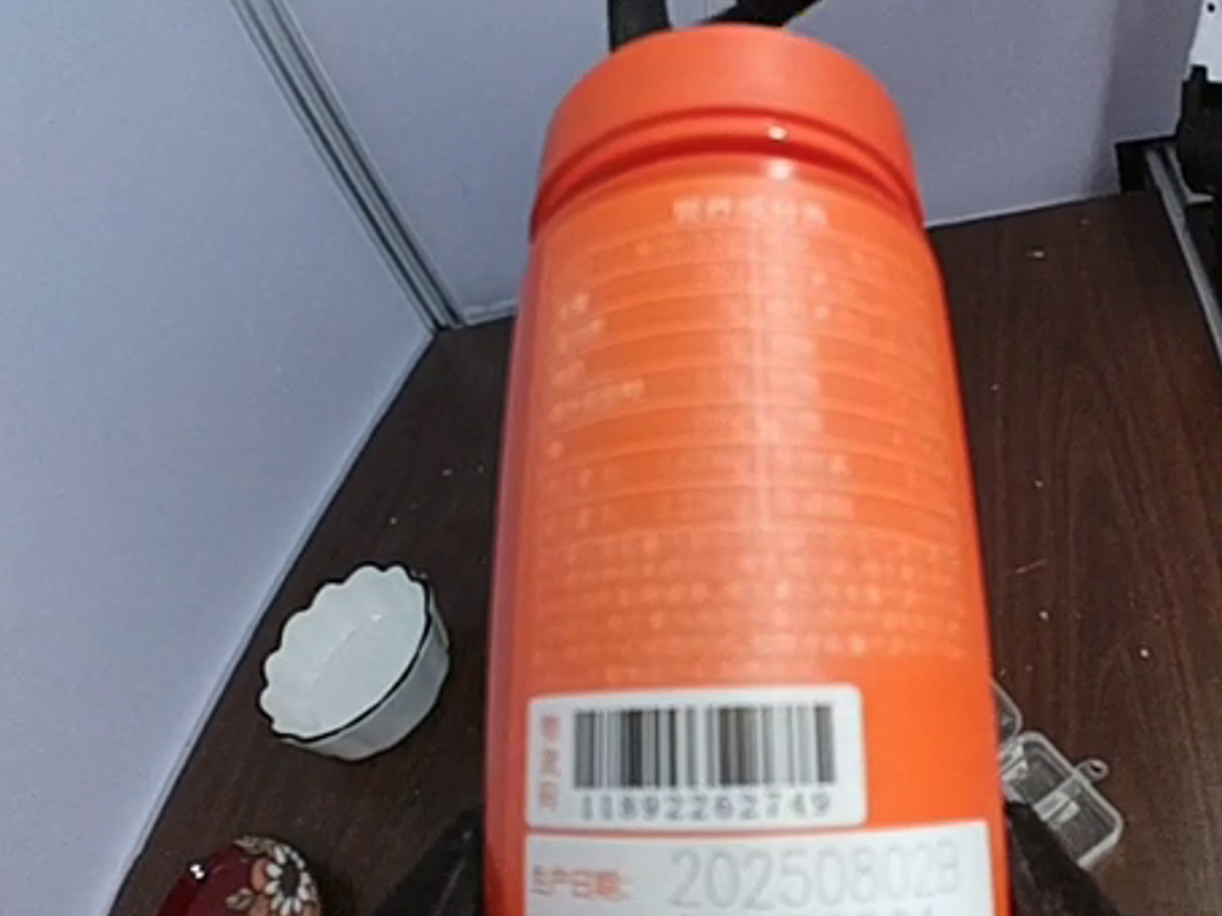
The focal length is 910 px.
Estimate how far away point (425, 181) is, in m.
0.867
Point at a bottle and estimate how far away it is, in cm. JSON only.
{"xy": [745, 801], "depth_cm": 6.2}
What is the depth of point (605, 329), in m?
0.084
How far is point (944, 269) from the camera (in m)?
0.674
